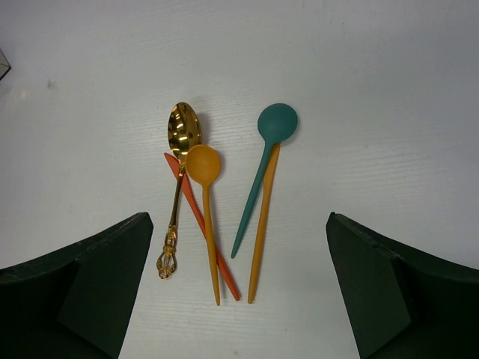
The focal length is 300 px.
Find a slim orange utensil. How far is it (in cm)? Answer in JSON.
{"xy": [268, 177], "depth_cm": 31.4}
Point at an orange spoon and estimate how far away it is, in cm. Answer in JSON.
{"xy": [203, 166], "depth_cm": 32.7}
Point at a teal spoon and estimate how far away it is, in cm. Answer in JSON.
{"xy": [278, 119], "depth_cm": 30.7}
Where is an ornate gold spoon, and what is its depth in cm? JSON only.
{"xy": [183, 123], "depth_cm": 31.7}
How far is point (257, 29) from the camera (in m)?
0.326
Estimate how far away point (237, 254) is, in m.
0.324
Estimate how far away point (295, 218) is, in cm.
30.8
